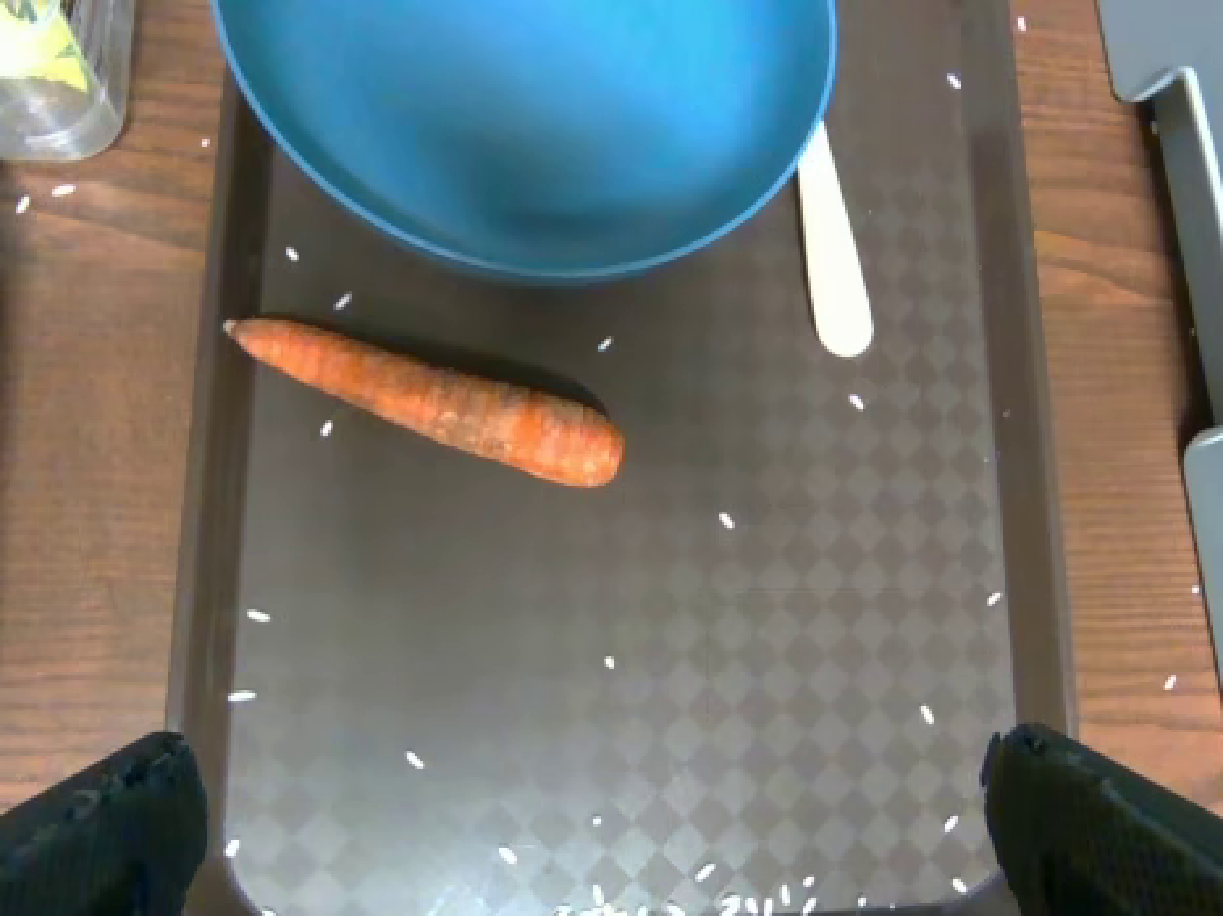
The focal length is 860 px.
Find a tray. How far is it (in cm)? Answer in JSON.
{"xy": [421, 589], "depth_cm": 27.8}
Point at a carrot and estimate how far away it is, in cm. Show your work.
Pixel: (510, 423)
Opposite edges: (226, 329), (619, 460)
Span in pixels = √((619 - 226)² + (460 - 329)²) = 414 px
True span ≈ 13.1 cm
Depth = focal length × true span / span in pixels = 860 × 13.1 / 414 = 27.2 cm
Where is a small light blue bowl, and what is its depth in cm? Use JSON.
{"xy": [557, 135], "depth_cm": 31.3}
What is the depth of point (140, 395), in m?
0.27
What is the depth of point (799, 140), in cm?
27.9
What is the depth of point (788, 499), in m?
0.31
